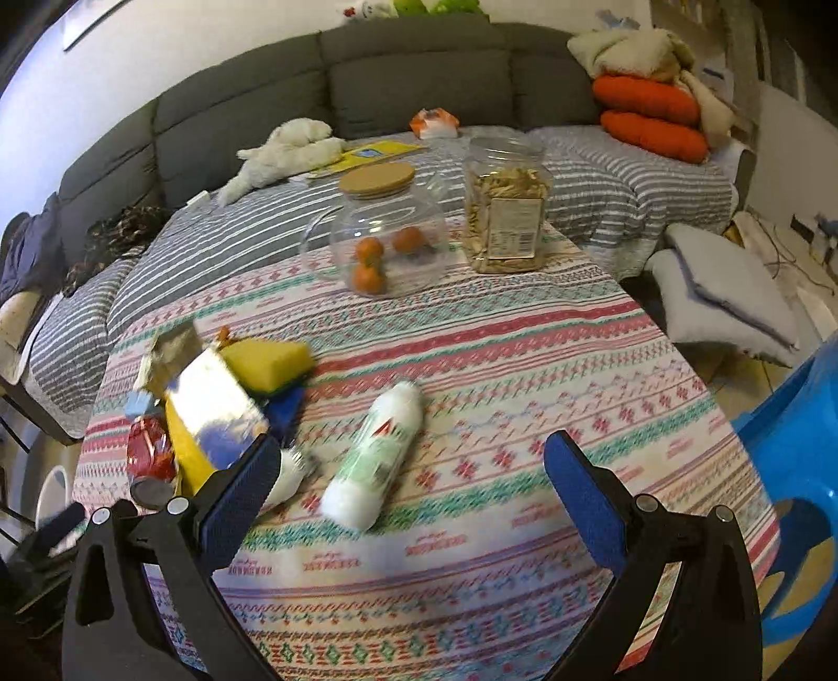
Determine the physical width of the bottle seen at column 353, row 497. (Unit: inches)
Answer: Around 1.3 inches.
